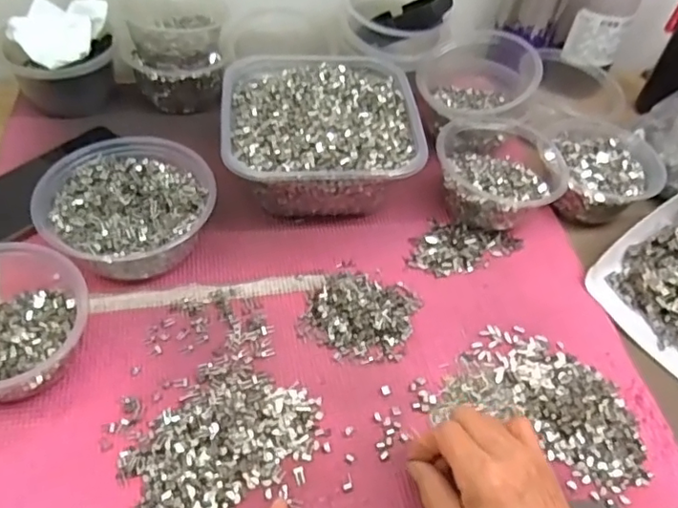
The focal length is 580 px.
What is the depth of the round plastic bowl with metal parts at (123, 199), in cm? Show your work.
Edge pixels: (29, 208), (214, 208)
Physical span ≈ 15.4 cm
Span in pixels = 214 - 29 = 185 px
Distance from the camera = focal length × physical span / span in pixels = 580 × 15.4 / 185 = 48.3 cm
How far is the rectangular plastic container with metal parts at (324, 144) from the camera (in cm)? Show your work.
Edge pixels: (220, 138), (426, 138)
Physical span ≈ 19.3 cm
Span in pixels = 426 - 220 = 206 px
Distance from the camera = focal length × physical span / span in pixels = 580 × 19.3 / 206 = 54.3 cm
